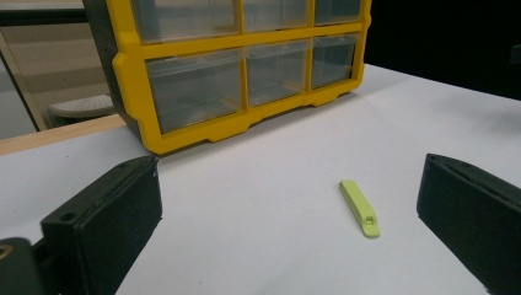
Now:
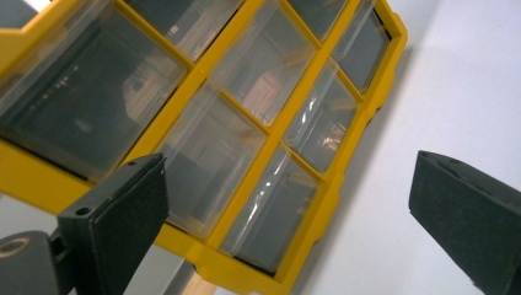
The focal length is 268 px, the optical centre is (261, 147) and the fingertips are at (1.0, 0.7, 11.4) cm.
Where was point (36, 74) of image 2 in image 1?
out of view
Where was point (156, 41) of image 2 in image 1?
out of view
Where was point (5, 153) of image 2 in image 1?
out of view
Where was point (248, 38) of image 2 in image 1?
out of view
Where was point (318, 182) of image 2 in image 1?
[242, 108]
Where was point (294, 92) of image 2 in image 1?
[276, 31]
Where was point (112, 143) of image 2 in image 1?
out of view
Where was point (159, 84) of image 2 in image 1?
out of view
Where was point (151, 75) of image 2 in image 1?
out of view
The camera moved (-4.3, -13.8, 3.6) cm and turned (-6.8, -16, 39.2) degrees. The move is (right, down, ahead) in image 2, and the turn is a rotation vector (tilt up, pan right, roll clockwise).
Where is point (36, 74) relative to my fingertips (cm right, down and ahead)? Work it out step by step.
Same point in image 1: out of view, so can't triangulate
Depth by eye ~ 16.7 cm
Right of the camera ~ -14.2 cm
Down from the camera ~ -4.6 cm
Offset = (right, down, depth) - fingertips = (-14.2, -4.6, 16.7) - (1.0, 0.7, 11.4) = (-15.2, -5.3, 5.3) cm
Is that point where the fingertips would close? no
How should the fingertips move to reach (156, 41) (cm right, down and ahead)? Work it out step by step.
Same point in image 1: out of view, so can't triangulate
Depth by eye ~ 21.1 cm
Right of the camera ~ -8.3 cm
Down from the camera ~ -8.5 cm
Offset = (right, down, depth) - fingertips = (-8.3, -8.5, 21.1) - (1.0, 0.7, 11.4) = (-9.3, -9.2, 9.7) cm
Is that point where the fingertips would close? no
